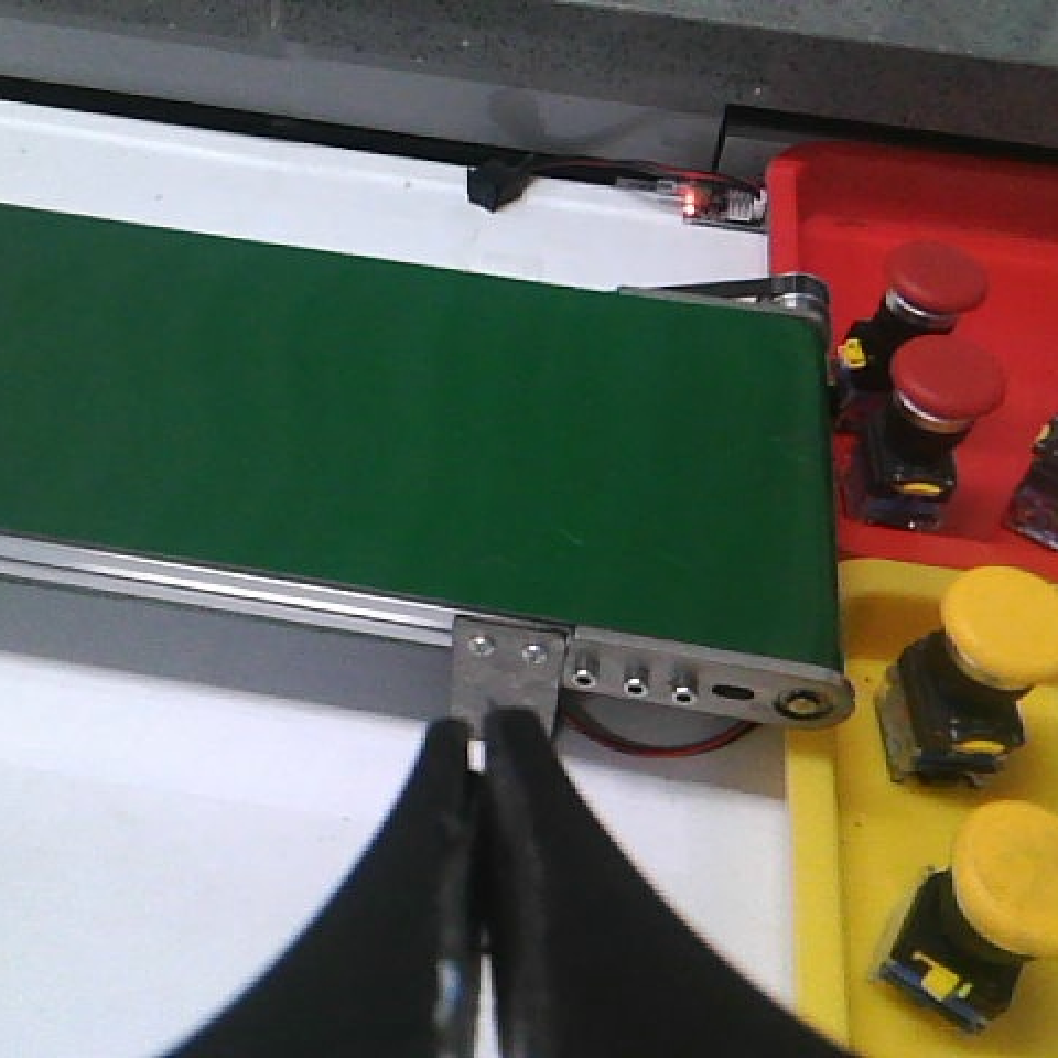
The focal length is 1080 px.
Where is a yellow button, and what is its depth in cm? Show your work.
Position in the image: (1037, 891)
Opposite edges: (1032, 805), (1032, 955)
Span in pixels = 955 − 805 = 150 px
Real span ≈ 3.5 cm
Distance = focal length × real span ÷ span in pixels = 1080 × 3.5 ÷ 150 = 25.2 cm
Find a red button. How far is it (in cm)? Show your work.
Position in the image: (937, 276)
Opposite edges: (889, 277), (986, 277)
Span in pixels = 986 − 889 = 97 px
Real span ≈ 3.5 cm
Distance = focal length × real span ÷ span in pixels = 1080 × 3.5 ÷ 97 = 39.0 cm
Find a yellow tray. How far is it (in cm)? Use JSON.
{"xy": [869, 832], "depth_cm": 34.1}
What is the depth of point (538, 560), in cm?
32.2
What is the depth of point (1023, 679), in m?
0.295
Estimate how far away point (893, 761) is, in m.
0.351
